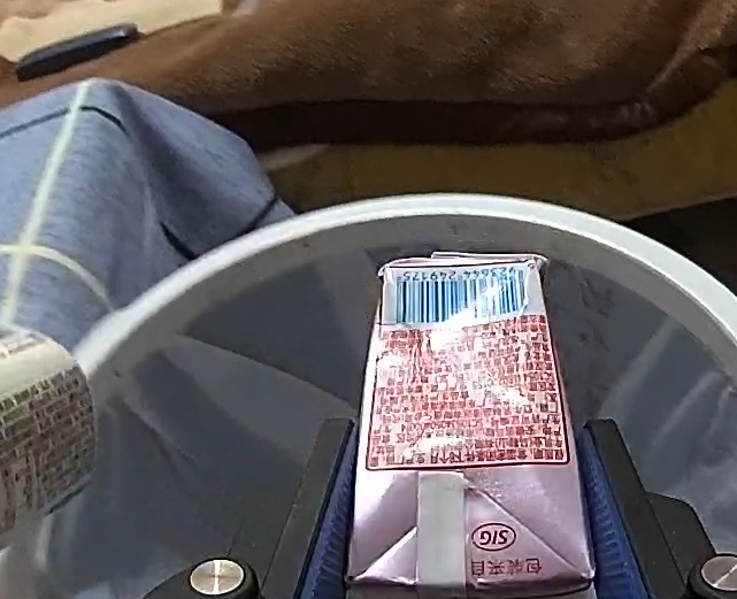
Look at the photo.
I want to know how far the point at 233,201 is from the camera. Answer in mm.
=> 498 mm
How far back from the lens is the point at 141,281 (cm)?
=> 37.5 cm
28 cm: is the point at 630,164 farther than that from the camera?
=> yes
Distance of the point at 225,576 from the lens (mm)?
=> 80 mm
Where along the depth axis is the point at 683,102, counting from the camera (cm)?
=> 54.6 cm
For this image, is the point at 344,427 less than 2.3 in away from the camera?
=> no
